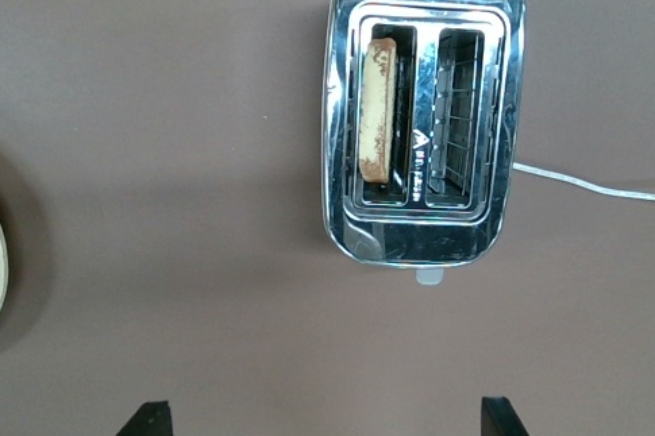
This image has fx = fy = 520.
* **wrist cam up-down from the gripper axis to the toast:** 11.2 cm up
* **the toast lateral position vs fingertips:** 2.5 cm right
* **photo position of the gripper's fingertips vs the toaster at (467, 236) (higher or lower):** lower
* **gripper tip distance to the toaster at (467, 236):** 28.6 cm
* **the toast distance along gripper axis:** 26.9 cm
